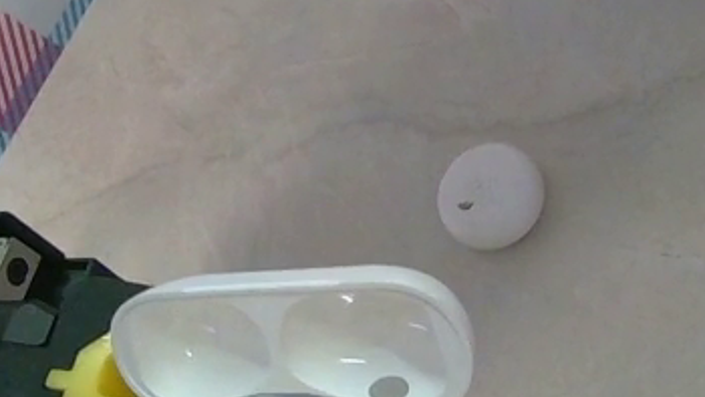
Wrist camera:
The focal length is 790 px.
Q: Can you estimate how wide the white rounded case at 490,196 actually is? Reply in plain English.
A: 0.049 m wide.
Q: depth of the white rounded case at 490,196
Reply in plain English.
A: It's 0.351 m away.
